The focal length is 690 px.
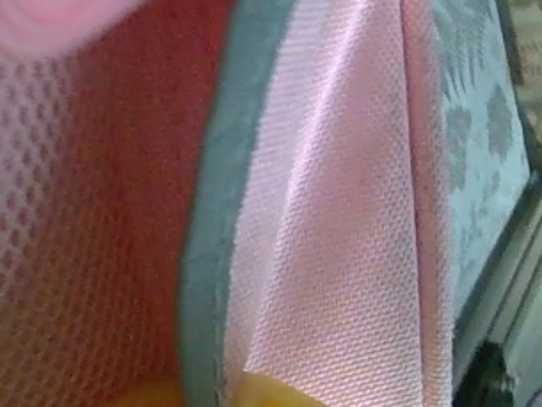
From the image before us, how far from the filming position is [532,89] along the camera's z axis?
25.20 inches

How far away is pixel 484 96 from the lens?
533mm

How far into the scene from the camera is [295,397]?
85 mm

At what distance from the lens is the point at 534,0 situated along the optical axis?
59.2 centimetres

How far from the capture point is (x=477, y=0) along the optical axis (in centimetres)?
51.9
